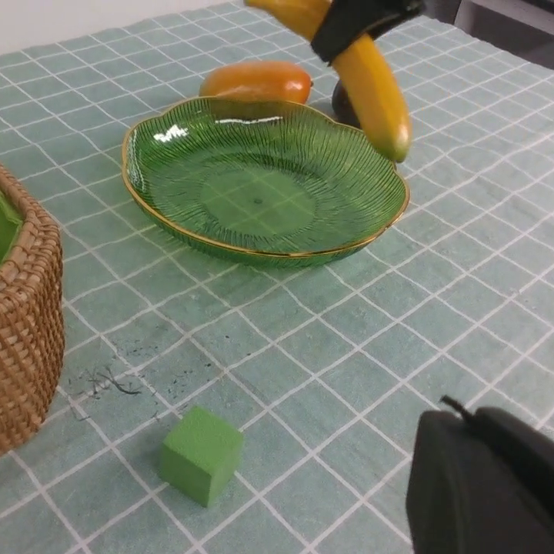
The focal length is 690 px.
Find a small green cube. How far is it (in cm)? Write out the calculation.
Pixel: (203, 443)
Edge pixels: (177, 488), (223, 420)
Size in the image = √((223 - 177)² + (488 - 420)²) = 82 px
Actual size ≈ 4.7 cm
Depth = focal length × actual size / size in the image = 690 × 4.7 / 82 = 39.5 cm
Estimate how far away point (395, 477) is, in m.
0.425
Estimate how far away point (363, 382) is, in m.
0.481
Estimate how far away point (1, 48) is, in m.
0.807
